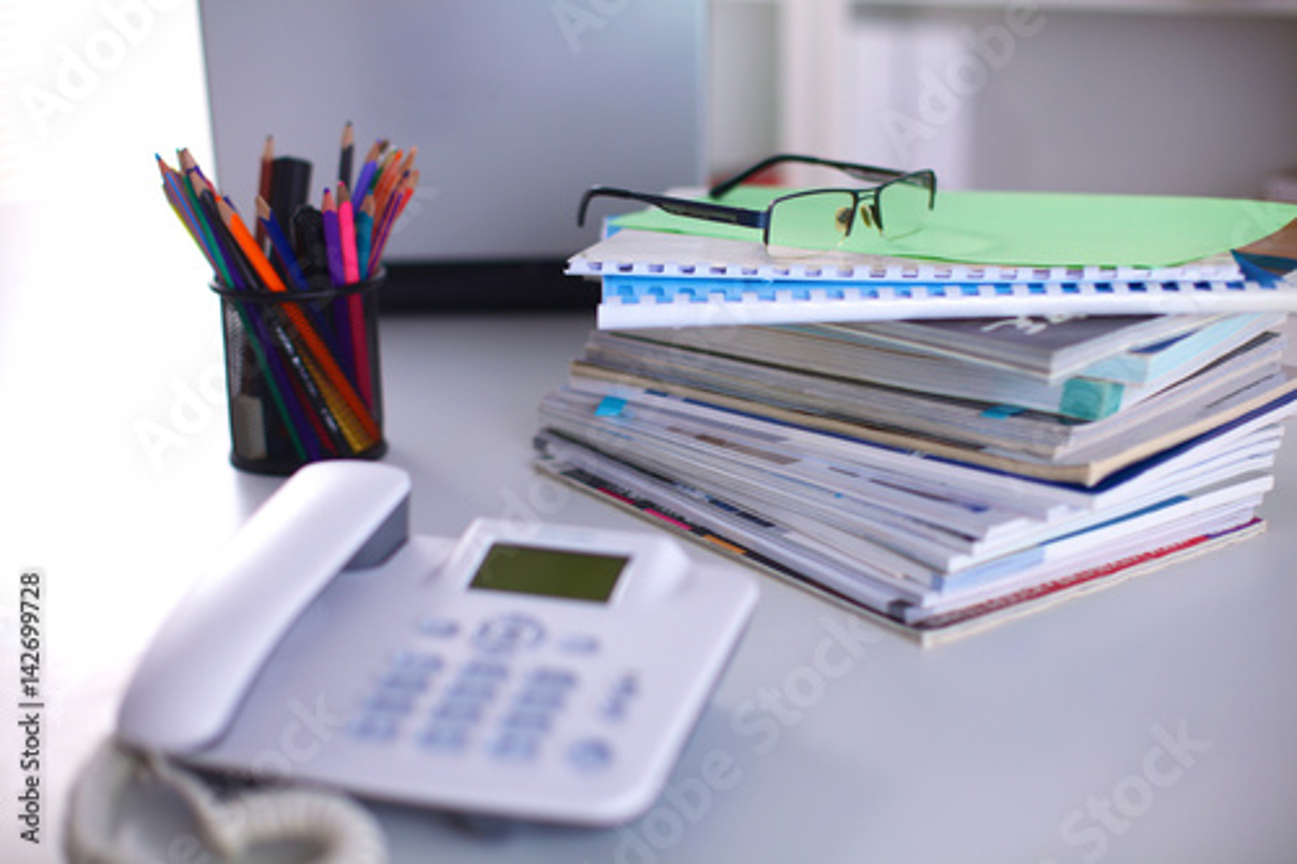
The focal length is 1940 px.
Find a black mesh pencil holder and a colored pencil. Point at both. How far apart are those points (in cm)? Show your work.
Black mesh pencil holder: at (302, 374), depth: about 96.3 cm
Colored pencil: at (302, 263), depth: about 95.7 cm
Difference in the image plane: about 5.5 cm
Depth difference = 96.3 - 95.7 = 0.6 cm
Total distance = sqrt(difference in the image plane^2 + depth difference^2) = sqrt(5.5^2 + 0.6^2) = 5.5 cm
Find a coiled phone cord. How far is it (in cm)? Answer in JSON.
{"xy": [208, 816], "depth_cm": 65.7}
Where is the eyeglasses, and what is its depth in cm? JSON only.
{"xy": [808, 208], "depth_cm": 90.4}
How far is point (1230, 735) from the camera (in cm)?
74.9
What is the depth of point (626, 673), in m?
0.689
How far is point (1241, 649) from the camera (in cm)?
80.6
